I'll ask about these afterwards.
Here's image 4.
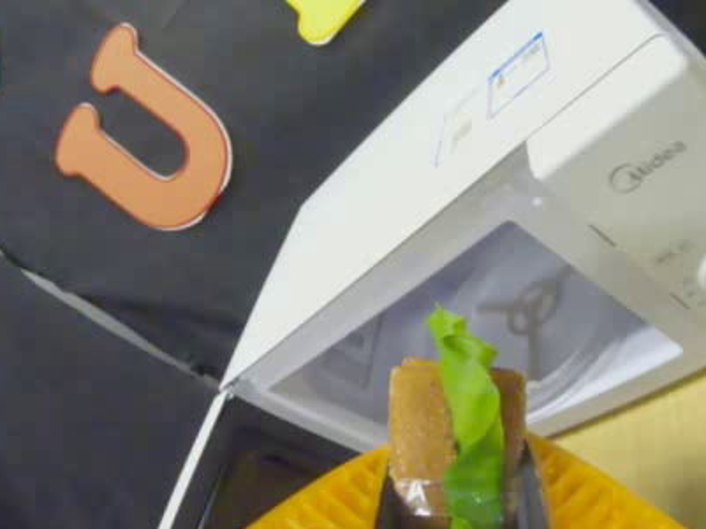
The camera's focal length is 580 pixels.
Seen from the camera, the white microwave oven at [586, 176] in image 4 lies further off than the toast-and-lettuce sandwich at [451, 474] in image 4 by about 8.9 cm.
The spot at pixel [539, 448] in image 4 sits 12.8 cm from the camera.
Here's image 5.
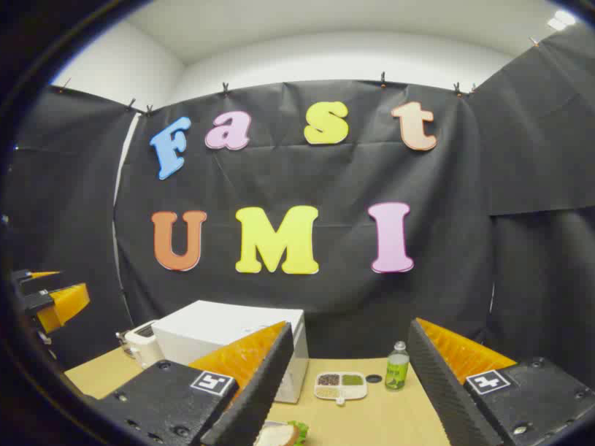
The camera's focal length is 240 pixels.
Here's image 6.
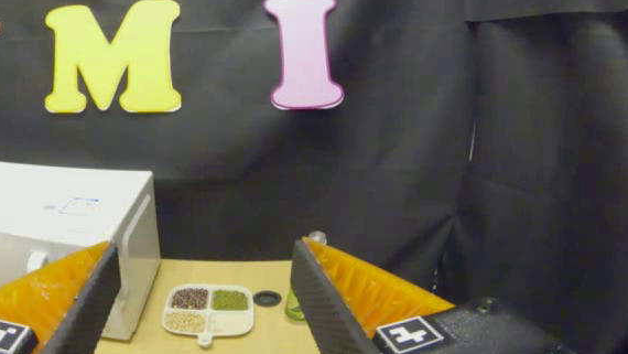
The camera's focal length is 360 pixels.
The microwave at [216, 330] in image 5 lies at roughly 55.2 cm from the camera.
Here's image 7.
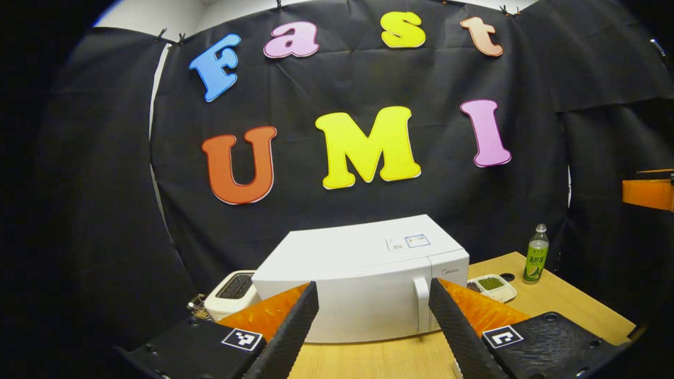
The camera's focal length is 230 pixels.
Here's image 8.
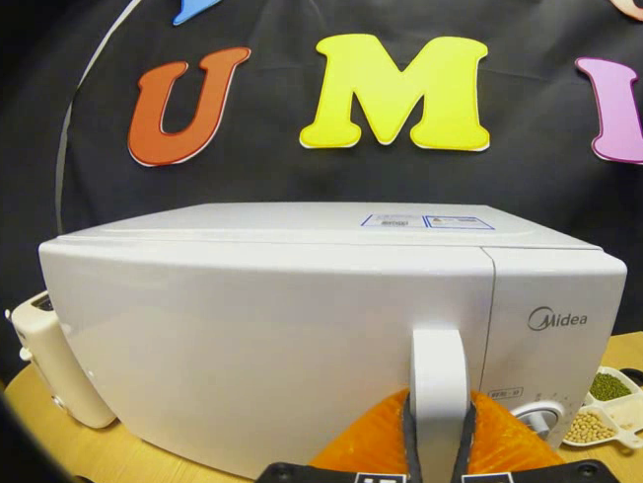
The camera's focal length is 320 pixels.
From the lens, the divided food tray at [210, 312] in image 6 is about 56.9 cm away.
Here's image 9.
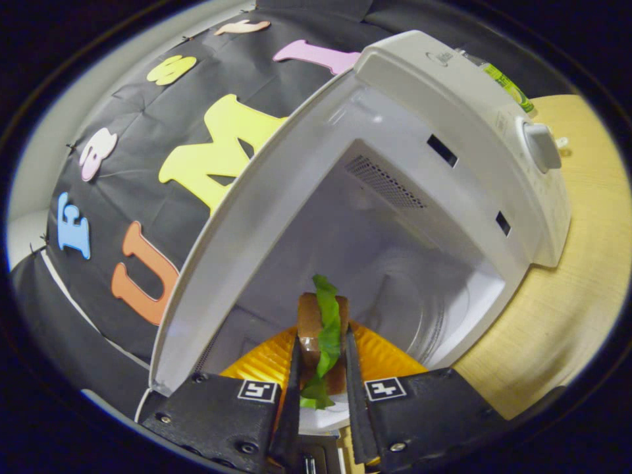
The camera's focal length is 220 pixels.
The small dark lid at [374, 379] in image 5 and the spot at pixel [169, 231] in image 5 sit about 107.7 cm from each other.
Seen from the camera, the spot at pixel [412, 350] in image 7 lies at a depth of 33.1 cm.
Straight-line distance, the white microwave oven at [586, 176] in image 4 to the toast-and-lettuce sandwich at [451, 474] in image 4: 14.3 cm.
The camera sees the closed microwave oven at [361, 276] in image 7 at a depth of 32.7 cm.
